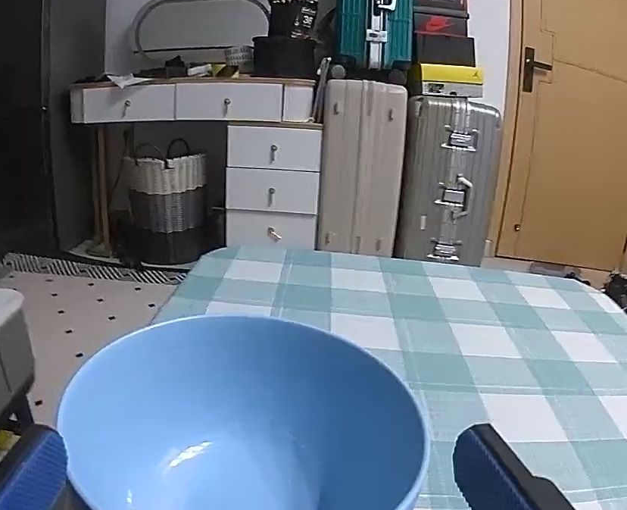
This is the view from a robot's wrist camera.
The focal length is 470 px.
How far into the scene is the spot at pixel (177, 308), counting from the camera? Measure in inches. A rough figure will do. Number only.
21
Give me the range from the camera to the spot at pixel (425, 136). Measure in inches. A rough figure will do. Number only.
63
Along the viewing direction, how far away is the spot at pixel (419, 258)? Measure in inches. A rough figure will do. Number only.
68
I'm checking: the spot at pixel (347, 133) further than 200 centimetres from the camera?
No
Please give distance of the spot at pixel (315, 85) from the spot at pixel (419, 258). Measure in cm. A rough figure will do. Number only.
74
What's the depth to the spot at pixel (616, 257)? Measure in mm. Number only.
2209
